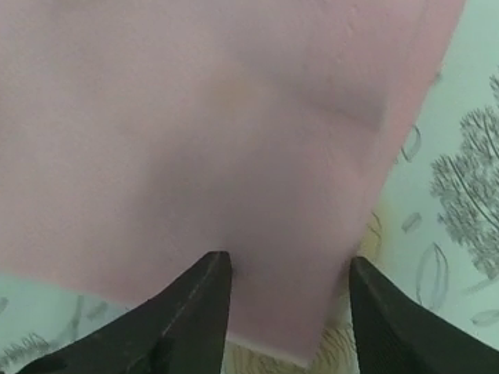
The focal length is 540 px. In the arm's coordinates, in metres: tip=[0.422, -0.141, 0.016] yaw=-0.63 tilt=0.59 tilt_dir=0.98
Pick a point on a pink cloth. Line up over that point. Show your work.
Pink cloth: pixel (134, 68)
Spot straight below the gripper: (286, 265)
Gap right in the picture ≈ -0.039 m
Gap up in the picture ≈ 0.053 m
Picture right, in the arm's axes = (cos(yaw), sin(yaw)) = (cos(-0.63), sin(-0.63)) = (0.808, -0.589)
Picture up, in the arm's axes = (-sin(yaw), cos(yaw)) = (0.589, 0.808)
Move = gap right × picture right + gap up × picture up = -0.039 × (0.808, -0.589) + 0.053 × (0.589, 0.808) = (0.000, 0.066) m
Target = tip + move = (0.422, -0.141) + (0.000, 0.066) = (0.422, -0.075) m
Length of the move = √(0.000² + 0.066²) = 0.066 m
Lined up before moving (within 0.02 m)? 0.066 ≥ 0.02, so no
